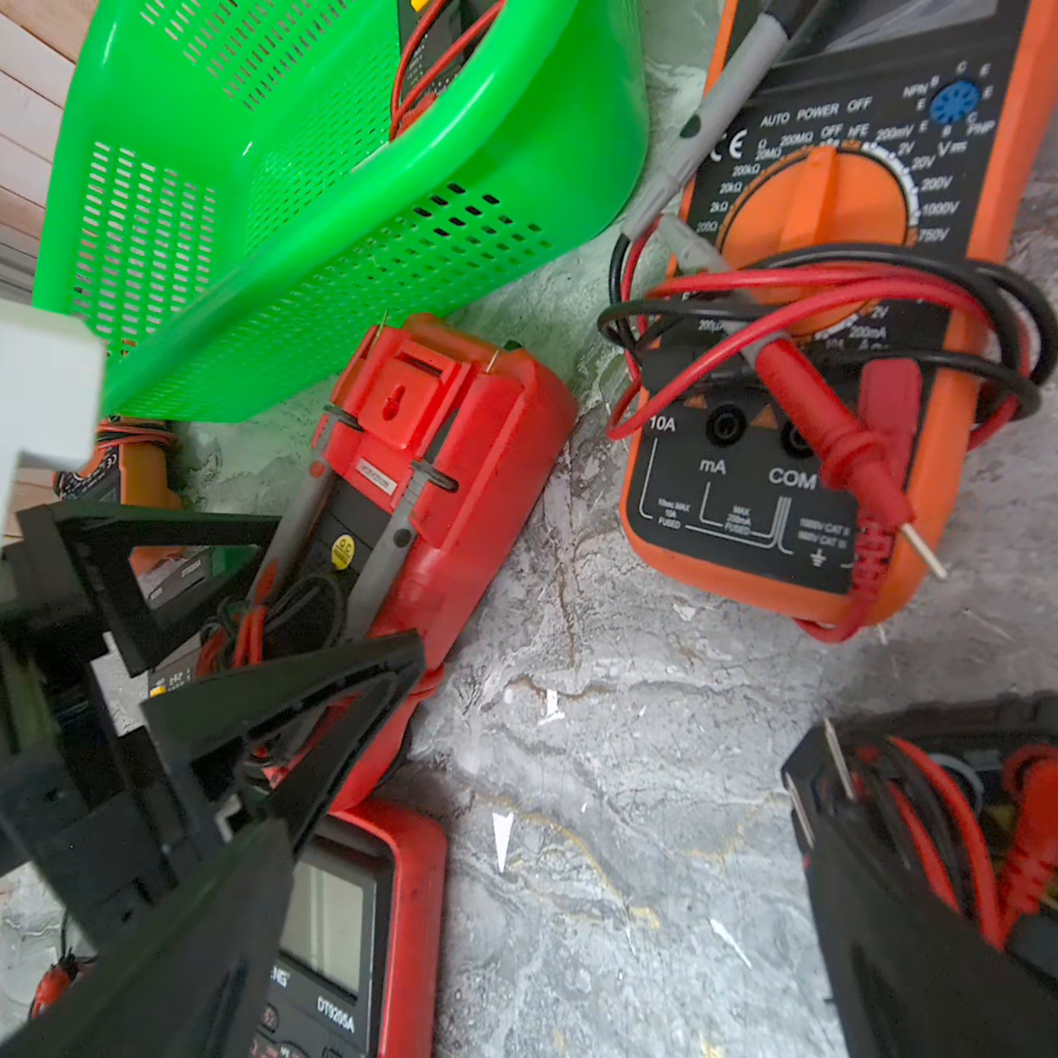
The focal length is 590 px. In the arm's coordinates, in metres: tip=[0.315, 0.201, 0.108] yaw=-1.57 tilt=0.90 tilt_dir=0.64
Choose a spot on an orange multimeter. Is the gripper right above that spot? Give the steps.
Orange multimeter: at (841, 193)
Spot straight below the gripper: (757, 773)
Gap right in the picture ≈ 0.042 m
Gap up in the picture ≈ 0.130 m
Picture right, in the arm's axes = (cos(yaw), sin(yaw)) = (cos(-1.57), sin(-1.57)) = (0.001, -1.000)
Picture up, in the arm's axes = (-sin(yaw), cos(yaw)) = (1.000, 0.001)
Move = gap right × picture right + gap up × picture up = 0.042 × (0.001, -1.000) + 0.130 × (1.000, 0.001) = (0.130, -0.042) m
Target = tip + move = (0.315, 0.201) + (0.130, -0.042) = (0.445, 0.159) m
Length of the move = √(0.130² + (-0.042)²) = 0.137 m
Lined up (within 0.02 m)? 0.137 ≥ 0.02, so no
